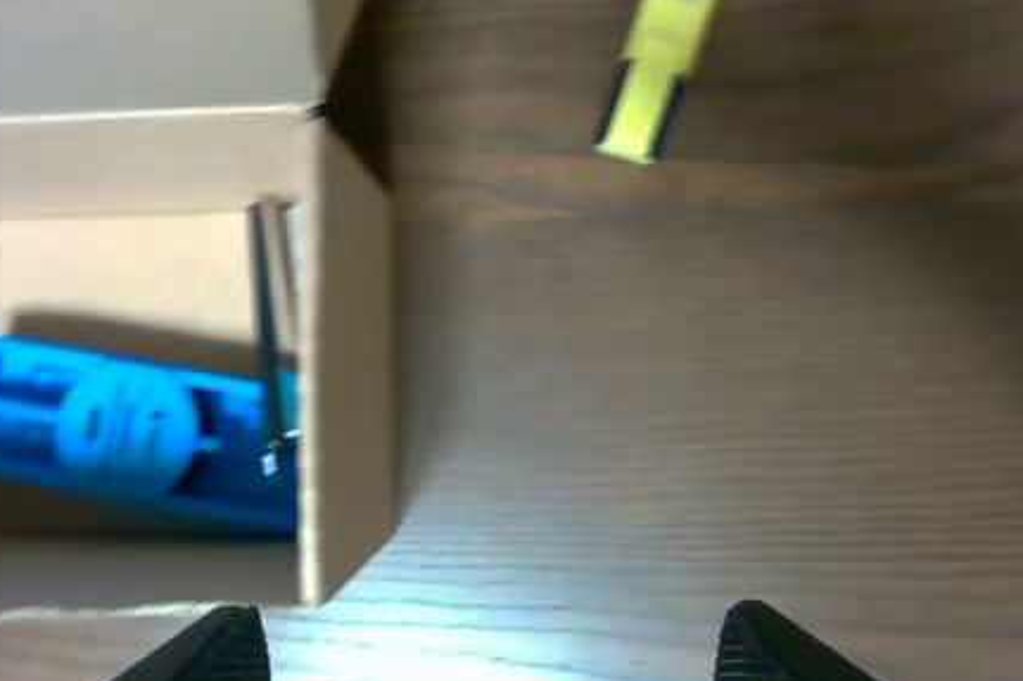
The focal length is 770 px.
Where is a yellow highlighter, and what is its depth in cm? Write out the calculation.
Pixel: (677, 24)
Edges: (626, 40), (693, 64)
Size in pixels = √((693 − 626)² + (64 − 40)²) = 71 px
Actual size ≈ 2.6 cm
Depth = focal length × actual size / size in pixels = 770 × 2.6 / 71 = 28.2 cm
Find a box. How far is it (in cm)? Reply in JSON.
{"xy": [24, 117], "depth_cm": 21.2}
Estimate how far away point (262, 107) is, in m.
0.206
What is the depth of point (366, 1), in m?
0.306
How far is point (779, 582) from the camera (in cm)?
29.1
